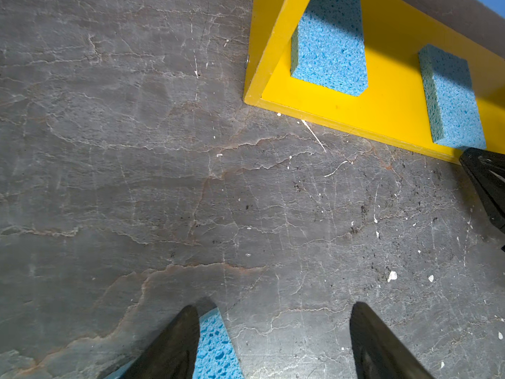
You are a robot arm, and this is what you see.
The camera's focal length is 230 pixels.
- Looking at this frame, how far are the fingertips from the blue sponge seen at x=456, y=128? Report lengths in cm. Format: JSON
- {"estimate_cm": 29.2}
